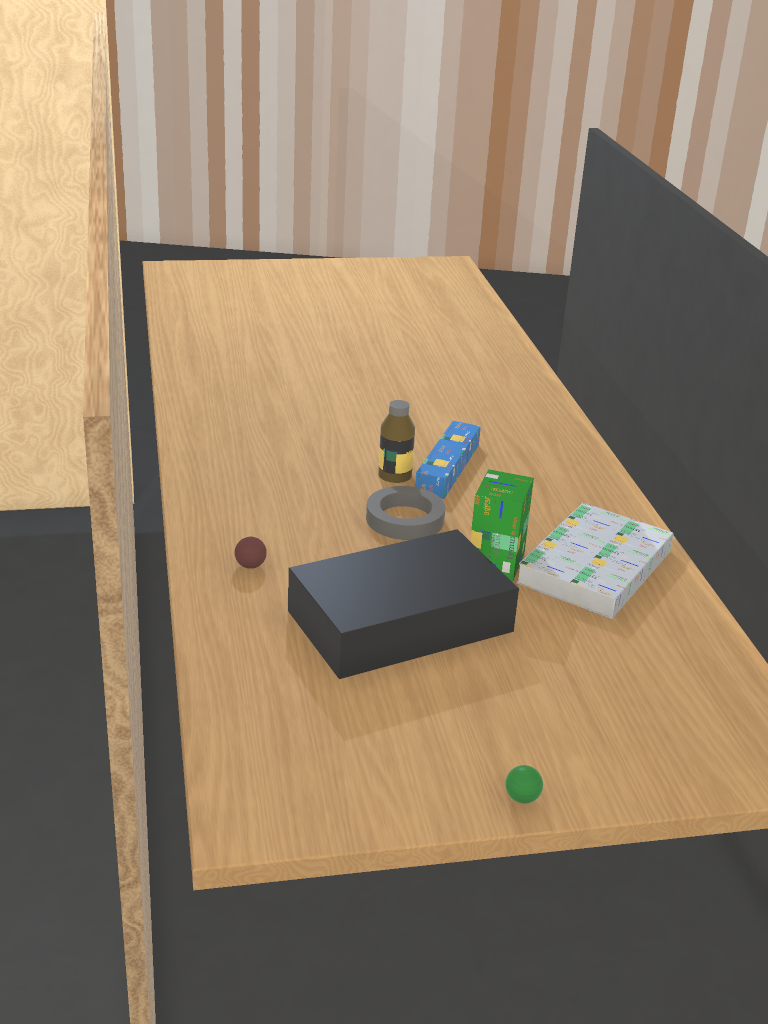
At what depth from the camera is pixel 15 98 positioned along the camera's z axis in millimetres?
2623

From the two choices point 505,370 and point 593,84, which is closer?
point 505,370

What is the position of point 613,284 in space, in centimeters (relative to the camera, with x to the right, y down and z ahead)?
(48.4, -47.9, 267.0)

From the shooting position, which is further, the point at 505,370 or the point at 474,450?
the point at 505,370

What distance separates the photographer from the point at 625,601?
1670 millimetres

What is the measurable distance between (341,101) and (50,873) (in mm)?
3212

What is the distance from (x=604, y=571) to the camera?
1680 mm

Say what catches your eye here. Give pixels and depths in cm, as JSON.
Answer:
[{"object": "book", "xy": [595, 559], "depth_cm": 170.5}, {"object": "ball", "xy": [250, 552], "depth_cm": 167.4}]

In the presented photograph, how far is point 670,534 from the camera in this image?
1.772 metres

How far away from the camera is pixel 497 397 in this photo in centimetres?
220.8

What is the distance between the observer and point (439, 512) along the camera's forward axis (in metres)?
1.807

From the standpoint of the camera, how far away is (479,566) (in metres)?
1.608

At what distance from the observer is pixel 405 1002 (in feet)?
6.309

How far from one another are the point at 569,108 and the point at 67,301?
231.8 cm

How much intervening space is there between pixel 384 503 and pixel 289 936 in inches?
28.62

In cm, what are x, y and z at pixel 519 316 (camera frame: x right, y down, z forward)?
(46.9, -67.7, 439.0)

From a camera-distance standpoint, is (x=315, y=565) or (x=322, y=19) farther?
(x=322, y=19)

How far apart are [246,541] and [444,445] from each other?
419 millimetres
